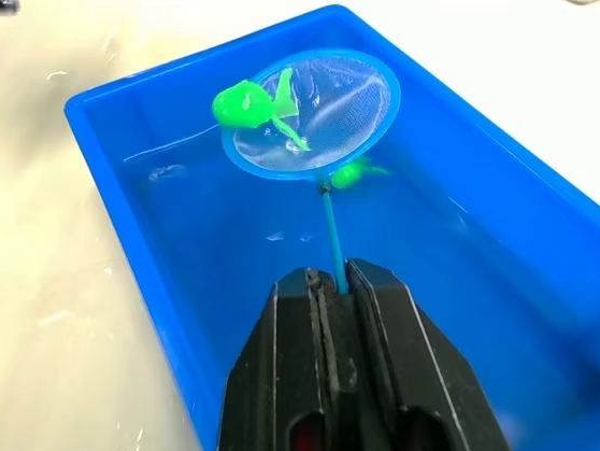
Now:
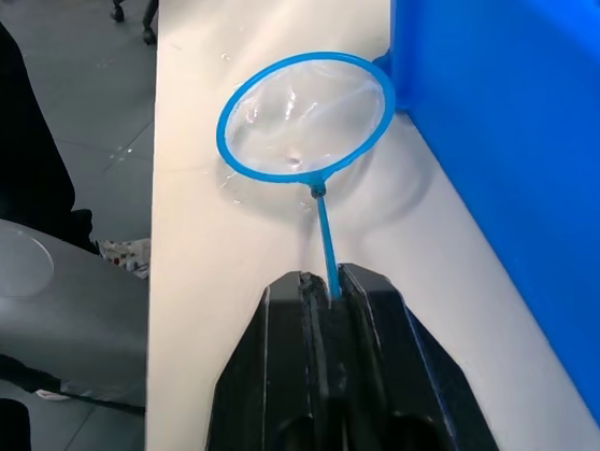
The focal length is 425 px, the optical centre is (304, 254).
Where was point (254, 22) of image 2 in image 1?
[39, 135]
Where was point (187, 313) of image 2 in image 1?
[11, 409]
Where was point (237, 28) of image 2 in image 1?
[24, 143]
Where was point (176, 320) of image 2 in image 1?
[4, 416]
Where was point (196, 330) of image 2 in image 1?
[19, 420]
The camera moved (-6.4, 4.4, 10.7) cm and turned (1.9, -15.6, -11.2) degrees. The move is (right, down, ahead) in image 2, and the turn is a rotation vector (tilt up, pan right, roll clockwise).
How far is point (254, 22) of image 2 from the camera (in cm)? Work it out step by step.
In image 1: (39, 135)
Lens distortion: small
Without the rotation = (39, 135) rotated by (-1.9, 15.6, 11.2) degrees = (203, 129)
Parallax in y = 129 - 22 = 107 px
Pixels from centre = 129 - 254 = -125 px
Depth = (focal length * move down - pixels from centre * move ahead) / parallax = (425 * 4.4 - (-125) * 10.7) / 107 = (1870 - (-1337.5)) / 107 = 3207.5 / 107 = 30.0 cm
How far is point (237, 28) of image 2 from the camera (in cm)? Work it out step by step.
In image 1: (24, 143)
Lens distortion: small
Without the rotation = (24, 143) rotated by (-1.9, 15.6, 11.2) degrees = (190, 135)
Parallax in y = 135 - 28 = 107 px
Pixels from centre = 135 - 254 = -119 px
Depth = (focal length * move down - pixels from centre * move ahead) / parallax = (425 * 4.4 - (-119) * 10.7) / 107 = (1870 - (-1273.3)) / 107 = 3143.3 / 107 = 29.4 cm
